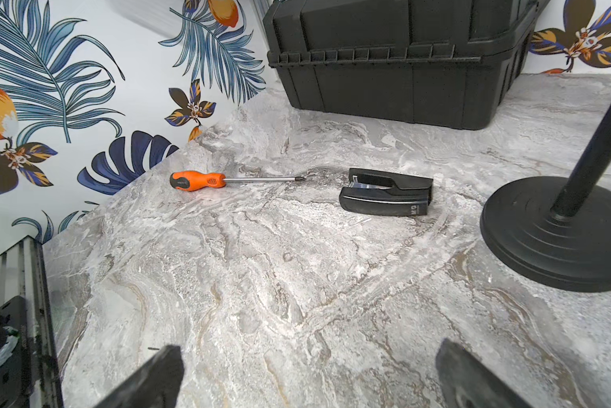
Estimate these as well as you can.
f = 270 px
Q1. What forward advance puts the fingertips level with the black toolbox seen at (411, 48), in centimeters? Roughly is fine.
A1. ~33 cm

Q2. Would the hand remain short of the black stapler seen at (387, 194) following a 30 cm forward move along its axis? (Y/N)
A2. N

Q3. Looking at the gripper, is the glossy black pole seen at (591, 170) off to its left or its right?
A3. Right

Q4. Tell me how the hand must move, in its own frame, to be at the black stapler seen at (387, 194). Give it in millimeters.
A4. 82 mm to the right, 35 mm down, 217 mm forward

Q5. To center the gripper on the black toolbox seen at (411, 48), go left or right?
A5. Right

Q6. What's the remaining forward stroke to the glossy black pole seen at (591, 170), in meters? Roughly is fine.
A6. ~0.13 m

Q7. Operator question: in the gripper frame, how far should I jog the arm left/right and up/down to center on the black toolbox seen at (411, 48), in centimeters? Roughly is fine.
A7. 12 cm to the right, 11 cm up

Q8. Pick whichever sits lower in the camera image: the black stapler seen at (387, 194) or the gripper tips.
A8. The gripper tips

